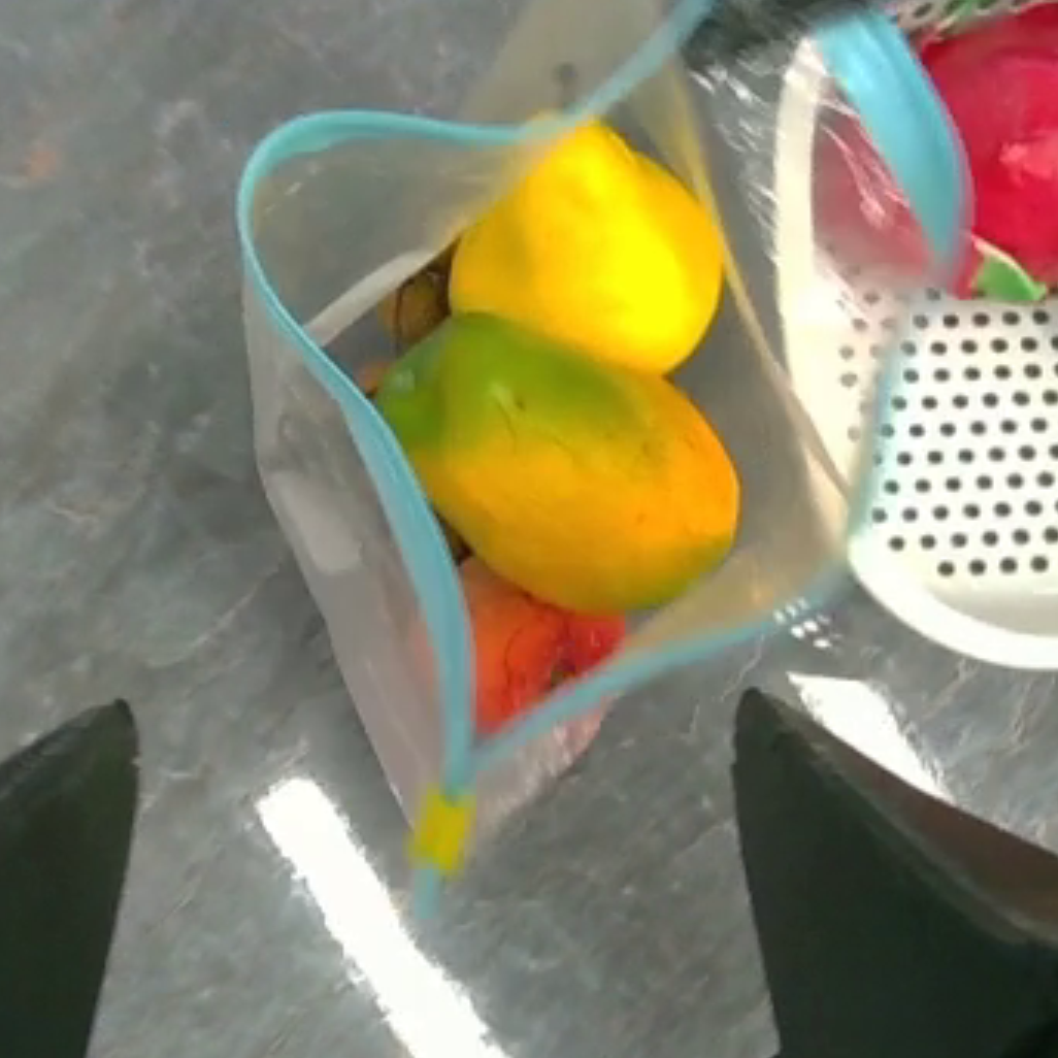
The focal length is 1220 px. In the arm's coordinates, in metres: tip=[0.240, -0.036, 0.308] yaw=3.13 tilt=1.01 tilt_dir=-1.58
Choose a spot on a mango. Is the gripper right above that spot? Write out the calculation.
Mango: pixel (573, 465)
Where the gripper would land: (445, 734)
Error right in the image ≈ 0.031 m
Error up in the image ≈ 0.062 m
Image right, in the arm's axes = (cos(yaw), sin(yaw)) = (cos(3.13), sin(3.13)) = (-1.000, 0.012)
Image up, in the arm's axes = (-sin(yaw), cos(yaw)) = (-0.012, -1.000)
Move = error right × image right + error up × image up = 0.031 × (-1.000, 0.012) + 0.062 × (-0.012, -1.000) = (-0.032, -0.062) m
Goal = tip + move = (0.240, -0.036) + (-0.032, -0.062) = (0.208, -0.098) m
Length of the move = √((-0.032)² + (-0.062)²) = 0.070 m
Lined up (within 0.02 m)? 0.070 ≥ 0.02, so no
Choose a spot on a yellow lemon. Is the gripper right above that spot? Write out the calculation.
Yellow lemon: pixel (595, 255)
Where the gripper would land: (445, 734)
Error right in the image ≈ 0.040 m
Error up in the image ≈ 0.122 m
Image right, in the arm's axes = (cos(yaw), sin(yaw)) = (cos(3.13), sin(3.13)) = (-1.000, 0.012)
Image up, in the arm's axes = (-sin(yaw), cos(yaw)) = (-0.012, -1.000)
Move = error right × image right + error up × image up = 0.040 × (-1.000, 0.012) + 0.122 × (-0.012, -1.000) = (-0.041, -0.122) m
Goal = tip + move = (0.240, -0.036) + (-0.041, -0.122) = (0.199, -0.158) m
Length of the move = √((-0.041)² + (-0.122)²) = 0.129 m
Lined up (within 0.02 m)? 0.129 ≥ 0.02, so no
